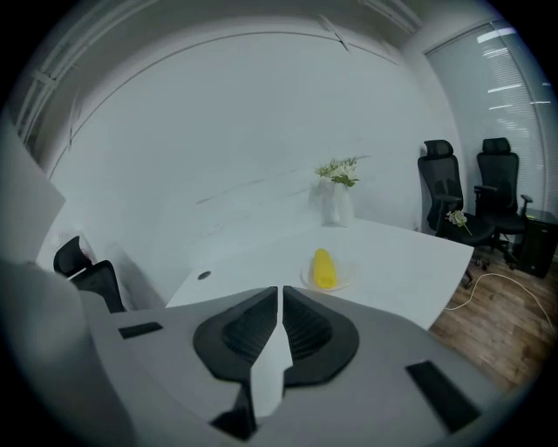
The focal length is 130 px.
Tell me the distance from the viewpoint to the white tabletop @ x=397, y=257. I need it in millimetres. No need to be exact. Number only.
296
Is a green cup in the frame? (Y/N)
N
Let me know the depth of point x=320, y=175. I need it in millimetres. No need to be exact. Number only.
580
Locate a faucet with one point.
no faucet visible
